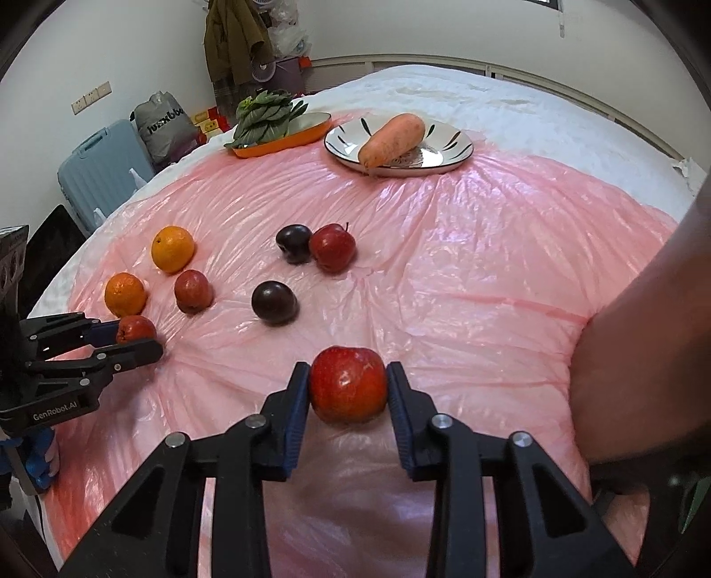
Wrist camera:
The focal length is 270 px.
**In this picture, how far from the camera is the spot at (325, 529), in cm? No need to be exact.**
9 centimeters

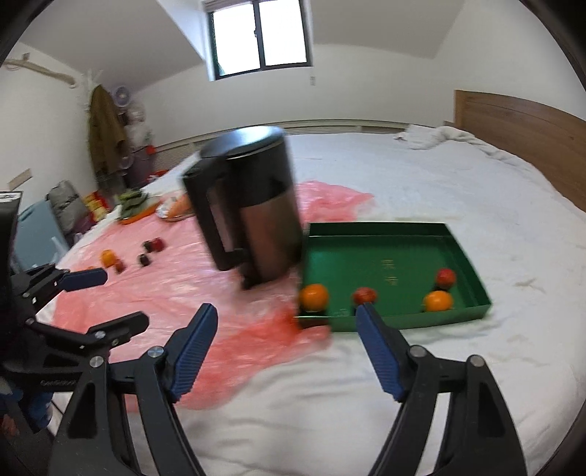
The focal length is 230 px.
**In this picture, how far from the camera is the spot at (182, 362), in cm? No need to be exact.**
7 centimeters

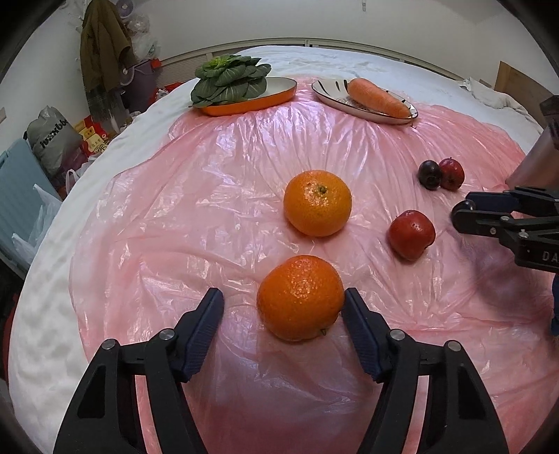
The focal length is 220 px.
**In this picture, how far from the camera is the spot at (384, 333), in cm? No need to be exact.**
7 centimeters

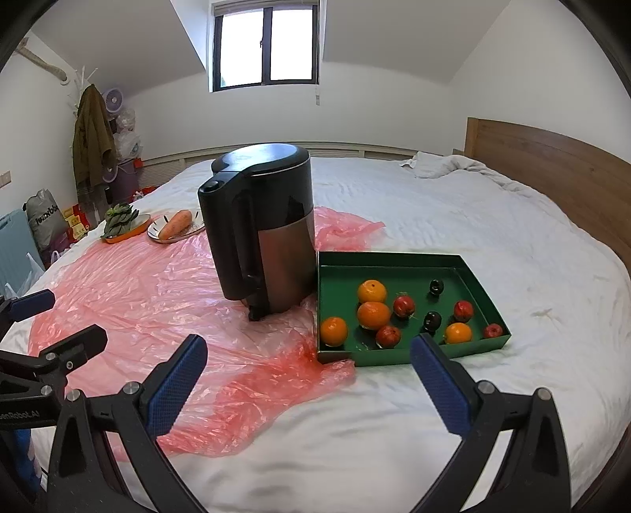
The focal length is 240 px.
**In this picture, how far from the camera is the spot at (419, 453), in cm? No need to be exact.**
16 centimeters

